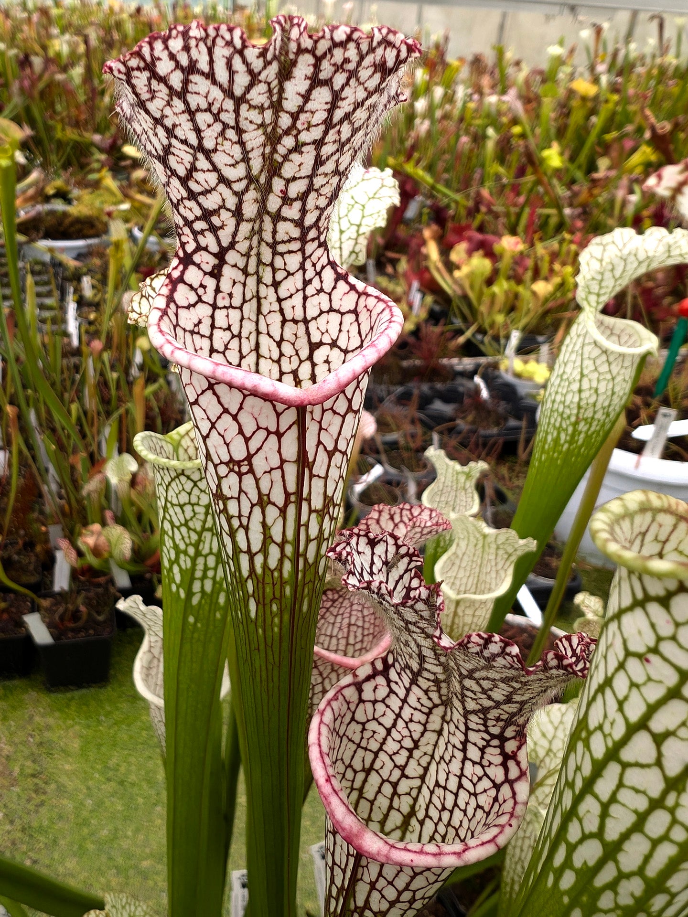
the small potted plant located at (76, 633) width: 9.0 cm.
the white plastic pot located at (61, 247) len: 16.1 cm.
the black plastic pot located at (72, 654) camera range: 104.7 cm.
